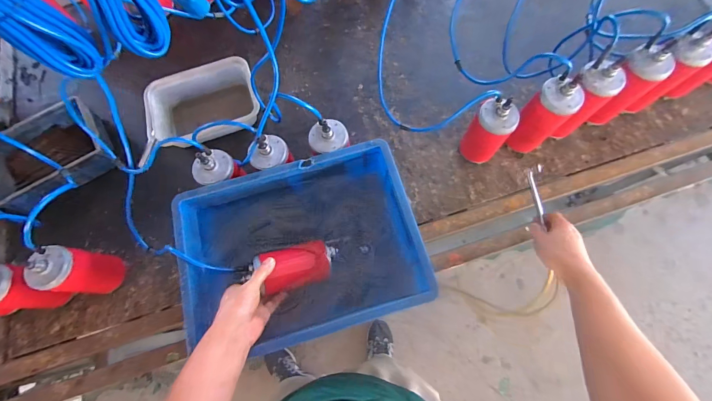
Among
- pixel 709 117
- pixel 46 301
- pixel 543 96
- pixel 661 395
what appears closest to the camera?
pixel 661 395

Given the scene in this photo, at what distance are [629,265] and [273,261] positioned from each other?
1564 millimetres

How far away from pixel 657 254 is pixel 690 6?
101.6 cm

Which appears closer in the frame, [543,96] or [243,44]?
[543,96]

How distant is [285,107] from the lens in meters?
0.715

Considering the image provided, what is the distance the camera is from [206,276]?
0.542 meters

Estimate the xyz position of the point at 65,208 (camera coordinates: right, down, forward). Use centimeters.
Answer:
(-64.4, 1.7, 68.4)

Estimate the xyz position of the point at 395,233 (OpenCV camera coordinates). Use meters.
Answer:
(0.073, 0.061, 0.573)

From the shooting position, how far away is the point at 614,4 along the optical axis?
3.218 feet

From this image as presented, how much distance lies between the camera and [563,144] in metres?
0.708

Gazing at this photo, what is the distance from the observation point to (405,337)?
1.333 metres

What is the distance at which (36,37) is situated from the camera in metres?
0.352

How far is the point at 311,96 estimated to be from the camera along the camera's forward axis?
77.6cm

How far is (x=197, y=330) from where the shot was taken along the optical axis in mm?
488

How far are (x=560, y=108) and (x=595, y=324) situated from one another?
36.4cm

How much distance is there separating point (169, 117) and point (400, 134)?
0.547 metres

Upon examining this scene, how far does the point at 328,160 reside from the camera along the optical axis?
0.566m

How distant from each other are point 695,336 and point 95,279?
2022 millimetres

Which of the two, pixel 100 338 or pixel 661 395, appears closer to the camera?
pixel 661 395

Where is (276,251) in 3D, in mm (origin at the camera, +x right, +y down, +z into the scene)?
(-145, 93, 566)

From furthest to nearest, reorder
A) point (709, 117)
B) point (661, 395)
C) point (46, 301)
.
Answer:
1. point (709, 117)
2. point (46, 301)
3. point (661, 395)

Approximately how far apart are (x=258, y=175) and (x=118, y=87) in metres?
0.428

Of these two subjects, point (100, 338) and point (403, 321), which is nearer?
point (100, 338)
